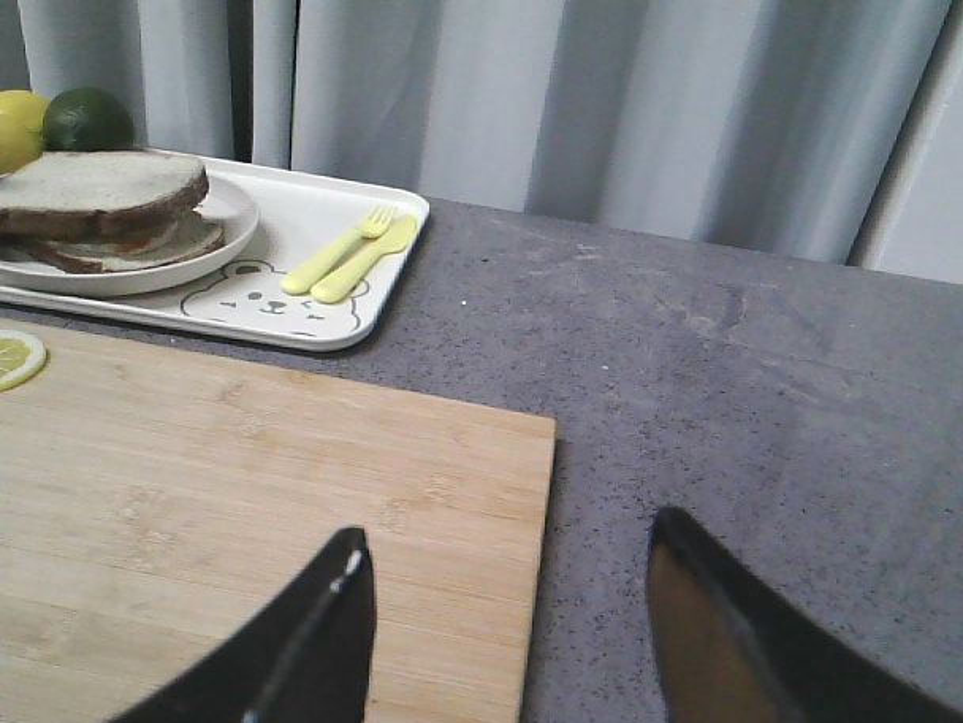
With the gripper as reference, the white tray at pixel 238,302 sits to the left.
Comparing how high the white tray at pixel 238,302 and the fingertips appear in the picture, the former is higher.
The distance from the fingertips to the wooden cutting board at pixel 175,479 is 28.5 centimeters.
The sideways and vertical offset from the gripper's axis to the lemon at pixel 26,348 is 25.8 centimeters to the left and 6.9 centimeters down.
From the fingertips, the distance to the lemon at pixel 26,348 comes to 39.8 centimeters.
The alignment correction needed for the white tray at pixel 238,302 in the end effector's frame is 18.1 centimeters to the left and 7.4 centimeters down.
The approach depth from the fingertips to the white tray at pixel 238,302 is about 40.1 centimeters.
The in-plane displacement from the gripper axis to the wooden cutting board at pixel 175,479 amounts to 15.3 centimeters to the left and 10.4 centimeters down.
